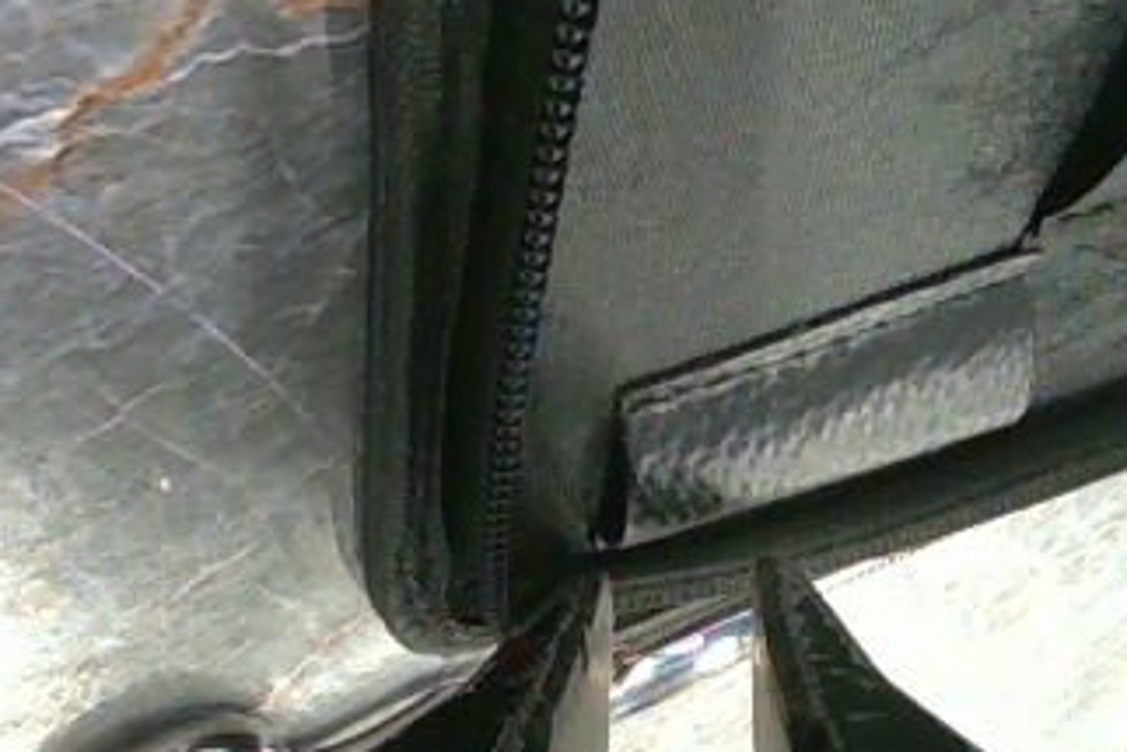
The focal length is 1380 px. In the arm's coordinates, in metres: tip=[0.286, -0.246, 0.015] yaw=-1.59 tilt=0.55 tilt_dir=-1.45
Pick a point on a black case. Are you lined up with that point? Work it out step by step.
Black case: pixel (918, 29)
Going straight down, the gripper lands at: (667, 585)
Gap right in the picture: about 0.027 m
Gap up in the picture: about 0.059 m
Picture right, in the arm's axes = (cos(yaw), sin(yaw)) = (cos(-1.59), sin(-1.59)) = (-0.019, -1.000)
Picture up, in the arm's axes = (-sin(yaw), cos(yaw)) = (1.000, -0.019)
Move = gap right * picture right + gap up * picture up = 0.027 * (-0.019, -1.000) + 0.059 * (1.000, -0.019) = (0.058, -0.028) m
New position = tip + move = (0.286, -0.246) + (0.058, -0.028) = (0.344, -0.274) m
Distance to move = sqrt(0.058^2 + (-0.028)^2) = 0.064 m
Lined up (within 0.02 m)? 0.064 >= 0.02, so no
